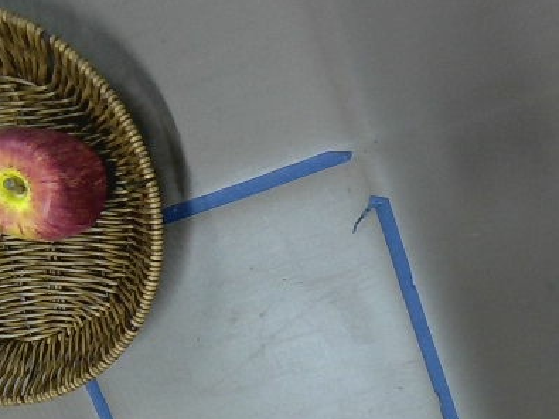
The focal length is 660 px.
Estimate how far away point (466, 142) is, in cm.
39.8
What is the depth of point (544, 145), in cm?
39.4
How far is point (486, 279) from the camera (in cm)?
41.7
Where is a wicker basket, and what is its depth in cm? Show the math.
Position in the image: (30, 319)
Edges: (23, 19), (23, 402)
Size in pixels = 402 - 19 = 383 px
True size ~ 23.4 cm
Distance = focal length * true size / size in pixels = 660 * 23.4 / 383 = 40.3 cm
